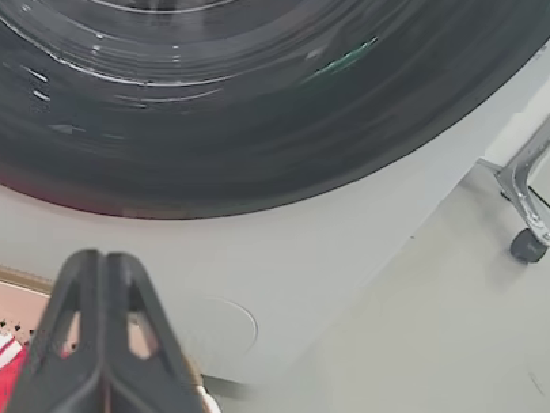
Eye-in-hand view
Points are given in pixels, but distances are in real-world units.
> Please determine how far apart the point at (326, 387) and the point at (114, 201) are.
16.3 inches
> Please determine how far apart the point at (346, 260) and the point at (72, 212) are.
8.4 inches
> Please determine how far apart the point at (98, 178) and the point at (220, 209) are.
3.2 inches
> quick q: the point at (98, 178) under 30 inches from the cam?
yes
